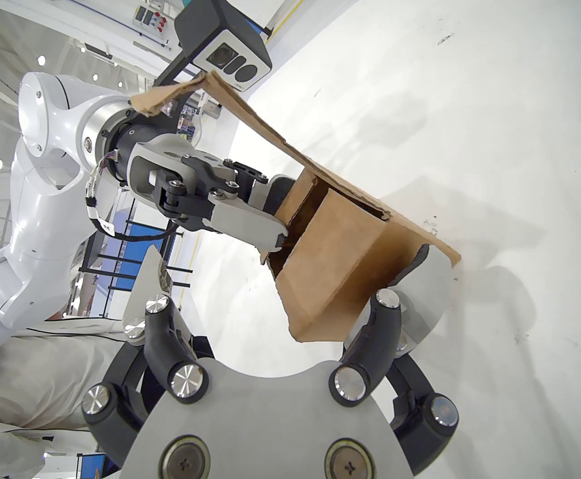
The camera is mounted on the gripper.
(1) From the viewpoint of this shot, is the carton @ 336,245 under 20 centimeters away?
Solution: Yes
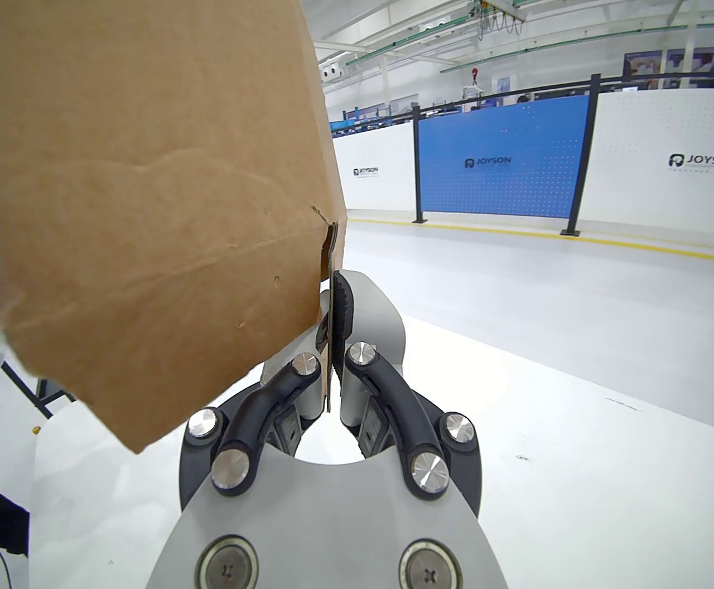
(2) From the viewpoint of this shot, is the spot at 512,363 under 20 centimeters away?
Solution: No
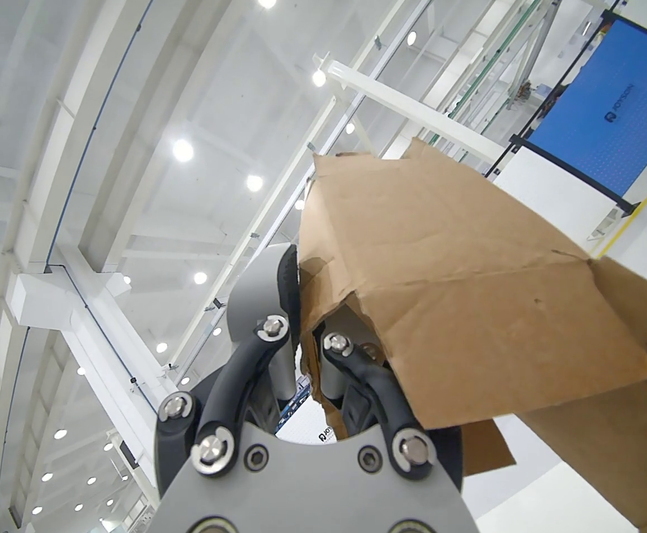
(3) From the viewpoint of this shot, is the spot at 546,133 under 100 centimeters away?
Solution: No
